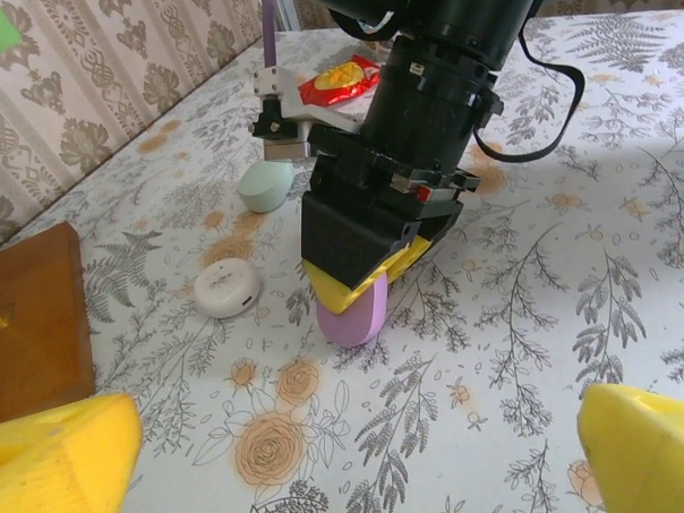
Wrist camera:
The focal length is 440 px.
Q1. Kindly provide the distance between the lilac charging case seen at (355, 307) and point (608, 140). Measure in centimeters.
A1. My estimate is 27.2 cm.

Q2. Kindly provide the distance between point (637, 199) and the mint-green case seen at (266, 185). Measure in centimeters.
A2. My estimate is 29.0 cm.

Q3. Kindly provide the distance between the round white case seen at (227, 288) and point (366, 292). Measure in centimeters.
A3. My estimate is 11.3 cm.

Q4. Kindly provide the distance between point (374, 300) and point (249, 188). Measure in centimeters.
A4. My estimate is 18.8 cm.

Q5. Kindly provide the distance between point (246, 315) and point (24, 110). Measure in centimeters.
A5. My estimate is 37.4 cm.

